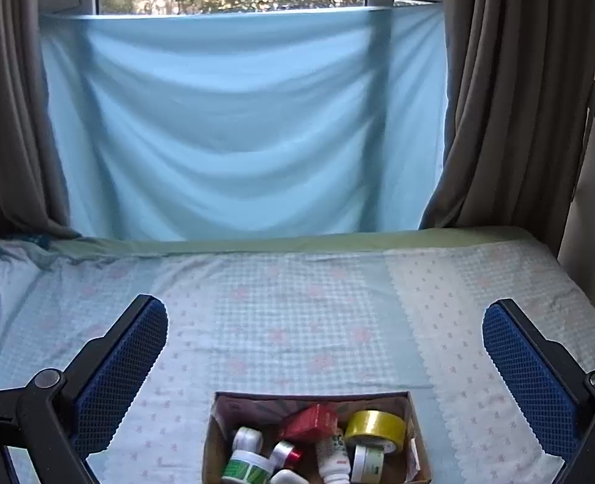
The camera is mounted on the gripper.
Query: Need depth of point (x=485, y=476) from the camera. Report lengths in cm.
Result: ~48.0 cm
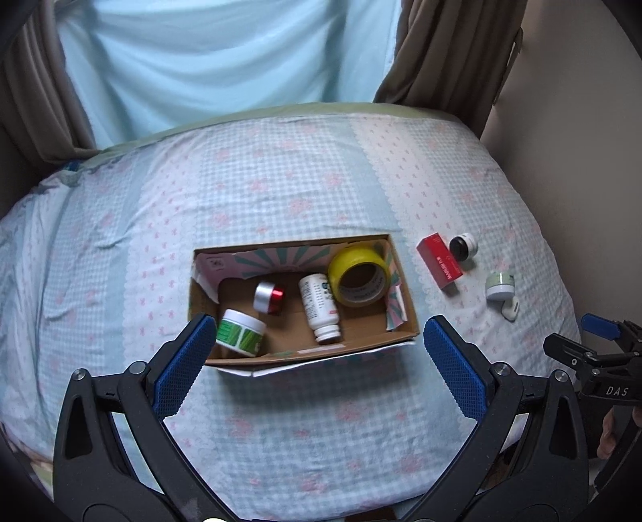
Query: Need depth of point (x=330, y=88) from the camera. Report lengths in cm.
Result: ~86.1 cm
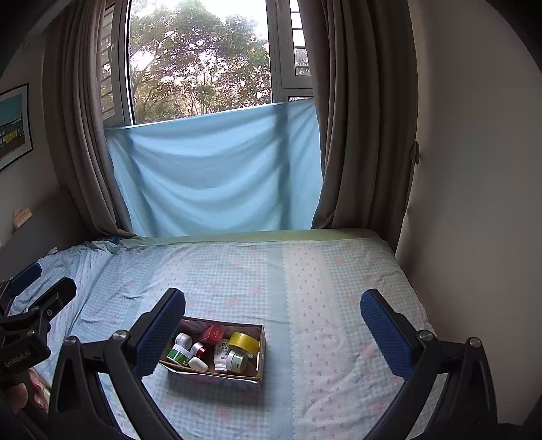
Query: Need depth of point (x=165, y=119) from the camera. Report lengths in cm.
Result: ~93.6 cm
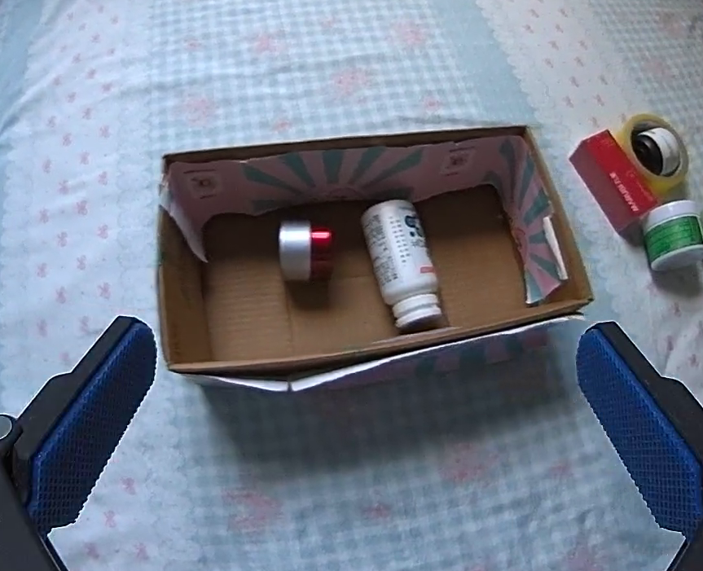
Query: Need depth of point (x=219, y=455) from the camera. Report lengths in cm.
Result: ~39.1 cm
